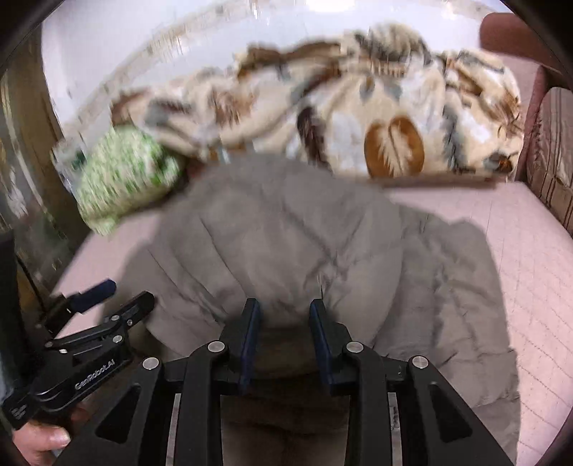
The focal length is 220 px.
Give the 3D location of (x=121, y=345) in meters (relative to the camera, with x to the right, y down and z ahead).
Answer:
(-0.099, 0.060, 0.099)

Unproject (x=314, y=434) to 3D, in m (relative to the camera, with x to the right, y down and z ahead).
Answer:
(0.022, 0.132, 0.112)

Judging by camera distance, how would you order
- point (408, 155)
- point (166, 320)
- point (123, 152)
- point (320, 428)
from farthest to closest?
1. point (123, 152)
2. point (408, 155)
3. point (166, 320)
4. point (320, 428)

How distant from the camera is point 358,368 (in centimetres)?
6.6

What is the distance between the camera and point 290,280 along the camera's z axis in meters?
0.124

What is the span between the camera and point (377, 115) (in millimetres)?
309

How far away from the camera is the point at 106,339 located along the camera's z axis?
10.0cm

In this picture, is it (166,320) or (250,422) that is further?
(166,320)

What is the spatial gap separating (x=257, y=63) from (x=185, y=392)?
615 millimetres

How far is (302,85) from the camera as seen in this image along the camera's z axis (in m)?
0.330

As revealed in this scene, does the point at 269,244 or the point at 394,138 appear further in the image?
the point at 394,138

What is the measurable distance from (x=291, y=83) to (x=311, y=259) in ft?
1.285

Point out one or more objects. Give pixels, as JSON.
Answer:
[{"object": "striped cushion", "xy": [554, 151]}, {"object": "pale pink quilted bed cover", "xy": [529, 258]}, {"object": "white wall", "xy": [178, 32]}]

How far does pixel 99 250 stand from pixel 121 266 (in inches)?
8.39

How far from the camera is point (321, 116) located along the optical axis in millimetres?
337

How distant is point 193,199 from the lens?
0.190m

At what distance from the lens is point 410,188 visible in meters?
0.359

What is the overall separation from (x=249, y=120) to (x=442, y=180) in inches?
15.30
